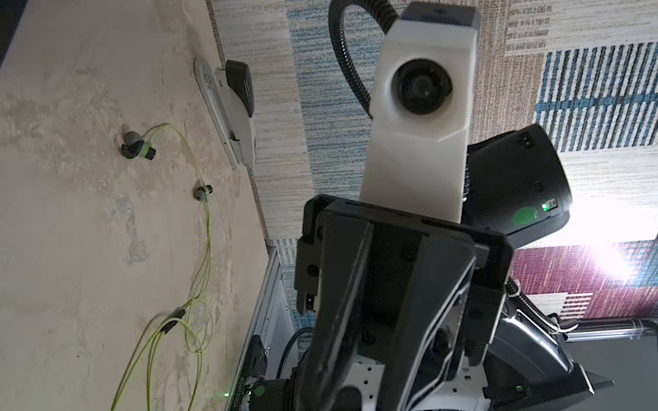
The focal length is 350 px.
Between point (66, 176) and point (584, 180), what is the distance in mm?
711

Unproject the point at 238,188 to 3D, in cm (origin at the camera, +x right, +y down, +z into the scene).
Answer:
(-13.7, -2.2, 55.8)

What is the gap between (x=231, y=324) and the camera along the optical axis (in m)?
0.475

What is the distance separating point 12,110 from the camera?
0.218 metres

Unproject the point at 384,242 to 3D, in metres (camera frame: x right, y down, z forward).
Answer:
(0.025, 0.016, 0.154)

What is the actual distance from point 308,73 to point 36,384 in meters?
0.472

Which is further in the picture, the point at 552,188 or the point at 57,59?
the point at 57,59

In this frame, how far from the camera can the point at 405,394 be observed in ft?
0.343

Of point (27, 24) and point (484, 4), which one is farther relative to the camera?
point (484, 4)

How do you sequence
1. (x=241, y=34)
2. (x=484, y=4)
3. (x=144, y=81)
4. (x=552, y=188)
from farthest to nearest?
(x=241, y=34)
(x=484, y=4)
(x=144, y=81)
(x=552, y=188)

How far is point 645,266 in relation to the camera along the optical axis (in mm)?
662

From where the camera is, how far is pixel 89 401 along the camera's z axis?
0.794 ft

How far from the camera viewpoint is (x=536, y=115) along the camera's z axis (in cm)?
54.7

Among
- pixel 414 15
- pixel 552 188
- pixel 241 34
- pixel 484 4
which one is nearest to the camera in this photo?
pixel 414 15

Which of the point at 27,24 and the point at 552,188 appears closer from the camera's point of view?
the point at 552,188

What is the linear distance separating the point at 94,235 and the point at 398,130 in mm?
238

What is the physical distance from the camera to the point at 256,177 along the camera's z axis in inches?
25.45

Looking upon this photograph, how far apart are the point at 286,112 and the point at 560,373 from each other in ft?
1.687

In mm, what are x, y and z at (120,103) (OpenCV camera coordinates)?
(-169, -77, 311)

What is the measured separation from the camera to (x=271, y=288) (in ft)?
2.210

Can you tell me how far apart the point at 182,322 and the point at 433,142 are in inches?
12.40

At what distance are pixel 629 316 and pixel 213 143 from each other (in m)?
0.938

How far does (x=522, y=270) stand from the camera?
685 mm
